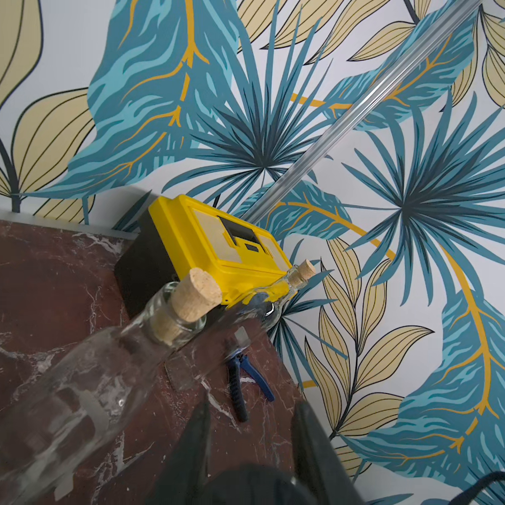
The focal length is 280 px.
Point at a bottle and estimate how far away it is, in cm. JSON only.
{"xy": [74, 411], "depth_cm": 15.6}
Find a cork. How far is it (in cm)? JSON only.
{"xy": [195, 297], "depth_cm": 14.0}
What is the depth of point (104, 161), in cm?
46.7
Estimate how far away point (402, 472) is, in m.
0.64
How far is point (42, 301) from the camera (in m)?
0.37
